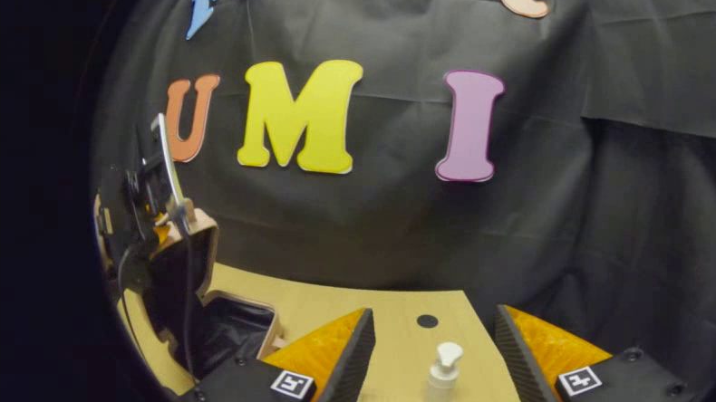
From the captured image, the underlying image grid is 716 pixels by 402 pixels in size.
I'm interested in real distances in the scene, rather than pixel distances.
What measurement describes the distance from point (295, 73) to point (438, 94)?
1.228ft

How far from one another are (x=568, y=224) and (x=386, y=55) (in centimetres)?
78.4

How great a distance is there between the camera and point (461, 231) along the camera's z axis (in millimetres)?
772

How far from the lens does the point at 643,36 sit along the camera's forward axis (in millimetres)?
411

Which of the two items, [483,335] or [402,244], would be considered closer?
[483,335]

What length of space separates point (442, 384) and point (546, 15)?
3.574 feet

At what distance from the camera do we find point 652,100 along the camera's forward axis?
1.452 ft

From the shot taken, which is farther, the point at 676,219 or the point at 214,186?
the point at 214,186

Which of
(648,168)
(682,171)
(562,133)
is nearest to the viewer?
(682,171)

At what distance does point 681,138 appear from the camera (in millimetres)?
387

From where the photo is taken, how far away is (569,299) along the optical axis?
29.82 inches

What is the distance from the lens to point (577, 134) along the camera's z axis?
706 millimetres

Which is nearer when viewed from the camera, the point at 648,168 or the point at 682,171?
the point at 682,171

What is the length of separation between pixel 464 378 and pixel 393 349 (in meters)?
0.174

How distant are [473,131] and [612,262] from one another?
60.4 centimetres

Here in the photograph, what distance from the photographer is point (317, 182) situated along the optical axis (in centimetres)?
76.1

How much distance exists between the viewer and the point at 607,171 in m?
0.652

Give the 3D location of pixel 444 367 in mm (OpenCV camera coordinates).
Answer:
(105, 265, 344)

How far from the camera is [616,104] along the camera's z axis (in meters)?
0.566

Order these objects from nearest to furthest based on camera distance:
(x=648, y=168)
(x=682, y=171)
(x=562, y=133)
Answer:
1. (x=682, y=171)
2. (x=648, y=168)
3. (x=562, y=133)

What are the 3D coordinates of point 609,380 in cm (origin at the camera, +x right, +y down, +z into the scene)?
(6.7, 6.2, 4.7)

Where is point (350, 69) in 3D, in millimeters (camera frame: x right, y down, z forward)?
(-36, -374, 688)

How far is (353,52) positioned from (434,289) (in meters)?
0.776
